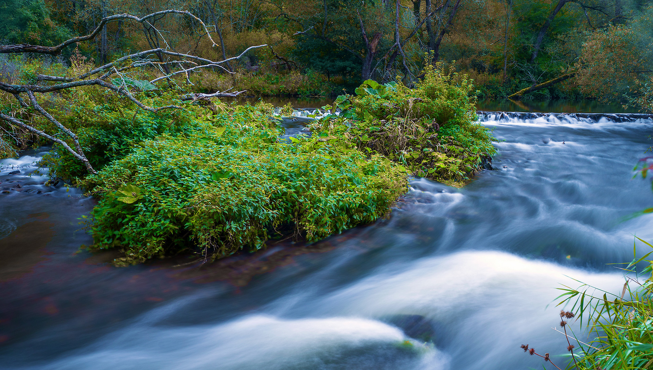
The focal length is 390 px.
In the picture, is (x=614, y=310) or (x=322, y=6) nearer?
(x=614, y=310)

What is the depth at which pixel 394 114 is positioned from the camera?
28.6ft

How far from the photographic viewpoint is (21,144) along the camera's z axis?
9.13 m

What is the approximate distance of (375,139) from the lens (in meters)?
8.16

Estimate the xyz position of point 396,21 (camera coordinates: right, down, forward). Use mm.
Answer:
(3030, -7124, 17047)

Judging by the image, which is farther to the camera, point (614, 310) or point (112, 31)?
point (112, 31)

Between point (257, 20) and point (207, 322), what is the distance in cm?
3906

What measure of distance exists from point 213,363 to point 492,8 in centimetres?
3391

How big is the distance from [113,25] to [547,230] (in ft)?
138

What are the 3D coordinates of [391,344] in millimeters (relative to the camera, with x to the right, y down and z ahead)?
(536, 1319, 3238)

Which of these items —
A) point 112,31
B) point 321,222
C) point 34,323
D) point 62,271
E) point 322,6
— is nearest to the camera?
point 34,323

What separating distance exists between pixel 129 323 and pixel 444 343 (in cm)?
277

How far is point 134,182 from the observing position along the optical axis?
4617mm

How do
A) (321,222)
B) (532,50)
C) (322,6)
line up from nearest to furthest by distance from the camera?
1. (321,222)
2. (322,6)
3. (532,50)

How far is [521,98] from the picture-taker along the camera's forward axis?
2677 cm

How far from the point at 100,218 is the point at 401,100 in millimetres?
6358

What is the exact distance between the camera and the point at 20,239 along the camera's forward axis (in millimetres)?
4918

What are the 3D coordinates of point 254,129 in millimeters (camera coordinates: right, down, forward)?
(-1348, -1046, 7367)

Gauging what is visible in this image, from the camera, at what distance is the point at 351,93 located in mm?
25141

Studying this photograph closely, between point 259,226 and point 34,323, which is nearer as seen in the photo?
point 34,323

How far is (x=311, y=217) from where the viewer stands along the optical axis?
16.4 ft

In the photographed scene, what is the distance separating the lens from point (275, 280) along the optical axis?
4293 mm

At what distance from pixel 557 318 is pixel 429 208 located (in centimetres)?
332
